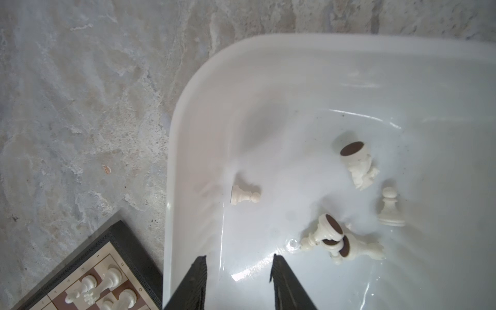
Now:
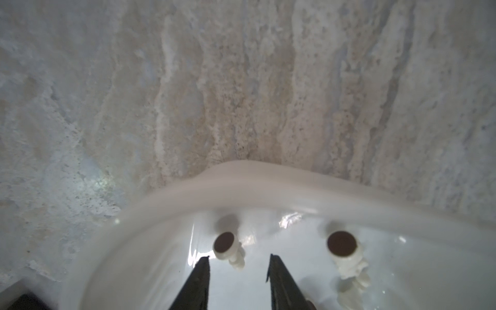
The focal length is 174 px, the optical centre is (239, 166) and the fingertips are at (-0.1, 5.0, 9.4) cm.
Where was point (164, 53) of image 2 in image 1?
[211, 35]
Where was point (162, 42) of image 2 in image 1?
[210, 29]
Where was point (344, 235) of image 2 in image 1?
[354, 143]
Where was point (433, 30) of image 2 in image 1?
out of view
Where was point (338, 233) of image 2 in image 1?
[351, 144]
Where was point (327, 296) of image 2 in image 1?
[348, 214]
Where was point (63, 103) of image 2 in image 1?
[153, 79]
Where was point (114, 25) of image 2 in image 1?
[183, 26]
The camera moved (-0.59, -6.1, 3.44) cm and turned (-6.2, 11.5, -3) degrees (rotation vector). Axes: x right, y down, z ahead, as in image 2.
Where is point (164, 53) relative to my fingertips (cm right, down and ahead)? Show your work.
Match in image 1: (211, 35)
Lens distortion: small, but non-square pixels can throw off triangulation
Depth ≈ 8.7 cm
Right of the camera ≈ -3.7 cm
Down from the camera ≈ -5.3 cm
Offset = (right, down, depth) - fingertips = (-3.7, -5.3, 8.7) - (-0.1, 5.0, 9.4) = (-3.6, -10.3, -0.7) cm
Between the fingers? no
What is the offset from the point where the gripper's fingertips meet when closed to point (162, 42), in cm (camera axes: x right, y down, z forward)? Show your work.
Match in image 1: (210, 29)
Lens distortion: small, but non-square pixels can throw off triangulation
Depth ≈ 8.6 cm
Right of the camera ≈ -3.8 cm
Down from the camera ≈ -5.7 cm
Offset = (right, down, depth) - fingertips = (-3.8, -5.7, 8.6) - (-0.1, 5.0, 9.4) = (-3.7, -10.7, -0.8) cm
Between the fingers? no
